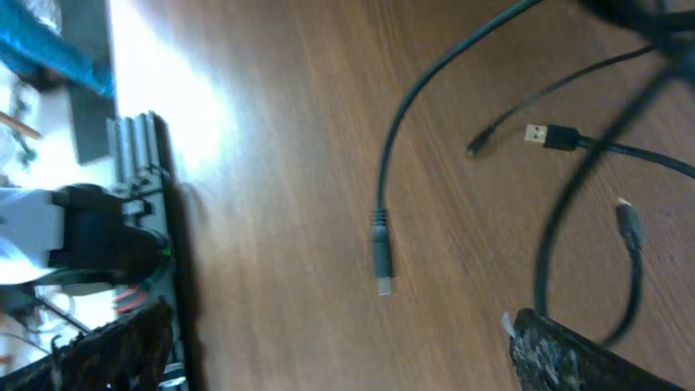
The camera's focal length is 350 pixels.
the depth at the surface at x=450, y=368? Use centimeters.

36.7 cm

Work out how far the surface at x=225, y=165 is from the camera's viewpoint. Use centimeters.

46.1 cm

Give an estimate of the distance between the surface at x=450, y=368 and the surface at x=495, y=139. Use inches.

10.6 in

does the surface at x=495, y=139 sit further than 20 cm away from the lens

yep

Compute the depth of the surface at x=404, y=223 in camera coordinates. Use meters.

0.416 m

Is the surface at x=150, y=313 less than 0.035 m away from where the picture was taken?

nope

